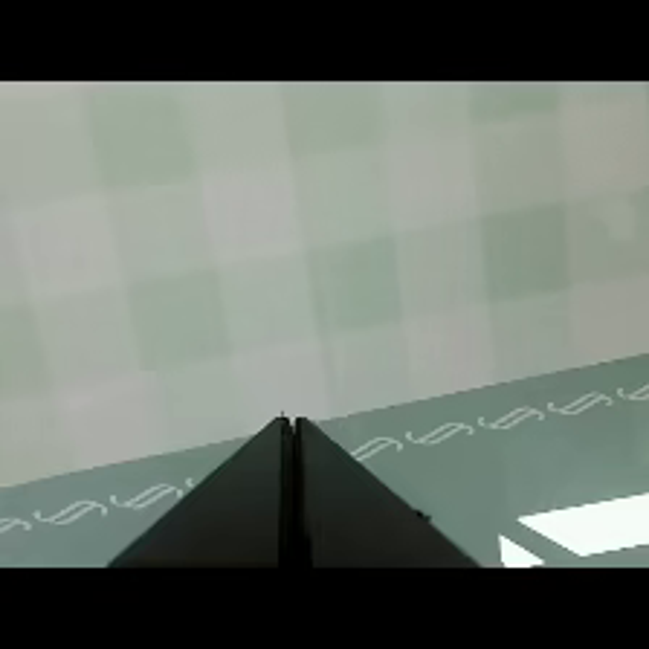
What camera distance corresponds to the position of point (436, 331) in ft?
1.059

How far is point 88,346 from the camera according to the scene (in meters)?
0.306

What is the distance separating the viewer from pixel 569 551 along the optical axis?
1.169 ft

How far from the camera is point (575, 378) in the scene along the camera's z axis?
0.336 meters

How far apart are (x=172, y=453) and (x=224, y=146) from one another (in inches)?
5.52

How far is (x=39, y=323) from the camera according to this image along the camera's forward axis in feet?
0.990

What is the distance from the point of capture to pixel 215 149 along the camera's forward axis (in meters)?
0.293

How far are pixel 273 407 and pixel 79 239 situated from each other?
113mm

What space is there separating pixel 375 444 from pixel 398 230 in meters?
0.102

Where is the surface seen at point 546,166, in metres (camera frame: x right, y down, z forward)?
(0.109, -0.076, 0.310)

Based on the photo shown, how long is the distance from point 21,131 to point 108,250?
0.190 feet

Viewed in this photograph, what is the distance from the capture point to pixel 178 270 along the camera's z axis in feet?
0.995

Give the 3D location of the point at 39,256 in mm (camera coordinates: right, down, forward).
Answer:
(-112, -34, 295)

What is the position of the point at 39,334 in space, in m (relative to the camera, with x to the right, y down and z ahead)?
(-0.115, 0.000, 0.303)

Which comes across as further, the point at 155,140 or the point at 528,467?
the point at 528,467

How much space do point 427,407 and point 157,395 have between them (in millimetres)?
126

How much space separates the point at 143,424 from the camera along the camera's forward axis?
1.041 feet

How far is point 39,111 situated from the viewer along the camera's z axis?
0.924 ft

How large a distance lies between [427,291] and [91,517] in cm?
18.8
